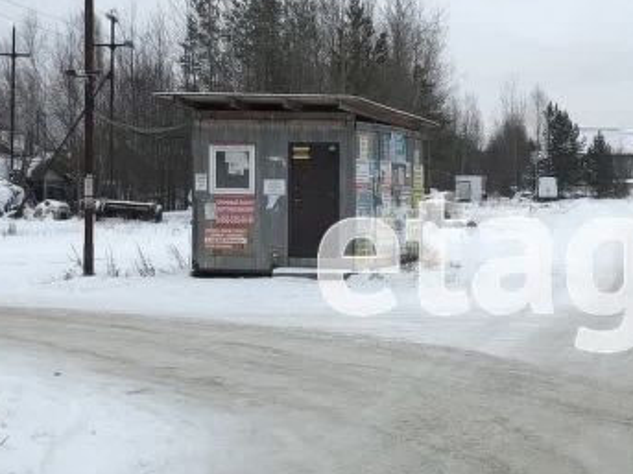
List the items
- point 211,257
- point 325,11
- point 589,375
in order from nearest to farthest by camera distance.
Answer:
point 589,375
point 211,257
point 325,11

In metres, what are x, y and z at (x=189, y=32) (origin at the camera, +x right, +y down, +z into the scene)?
(-6.12, -10.11, 61.16)

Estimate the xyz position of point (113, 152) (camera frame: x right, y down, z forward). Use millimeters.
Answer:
(-9554, -4077, 60136)

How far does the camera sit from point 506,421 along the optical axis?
31.4 feet

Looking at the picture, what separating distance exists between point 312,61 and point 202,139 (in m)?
26.5

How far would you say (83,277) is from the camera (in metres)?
23.4

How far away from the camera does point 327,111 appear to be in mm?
22214

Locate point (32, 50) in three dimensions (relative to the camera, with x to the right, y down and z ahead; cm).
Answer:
(-1594, -1065, 7229)

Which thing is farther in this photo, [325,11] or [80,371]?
[325,11]

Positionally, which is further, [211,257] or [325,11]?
[325,11]

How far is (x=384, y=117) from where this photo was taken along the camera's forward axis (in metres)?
23.6

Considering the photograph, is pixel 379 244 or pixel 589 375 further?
pixel 379 244

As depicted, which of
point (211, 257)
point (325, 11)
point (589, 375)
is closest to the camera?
point (589, 375)

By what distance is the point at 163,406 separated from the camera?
10736 mm

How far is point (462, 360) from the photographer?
42.8 ft

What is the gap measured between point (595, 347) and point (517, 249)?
58.8ft

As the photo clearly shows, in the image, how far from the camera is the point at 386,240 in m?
23.8

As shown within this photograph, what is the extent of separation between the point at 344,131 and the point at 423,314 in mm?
5561

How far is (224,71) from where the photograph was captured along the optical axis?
56420mm

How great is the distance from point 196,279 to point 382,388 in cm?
1191

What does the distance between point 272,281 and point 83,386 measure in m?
10.8

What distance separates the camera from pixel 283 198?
22621mm

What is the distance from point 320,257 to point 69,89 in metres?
41.1
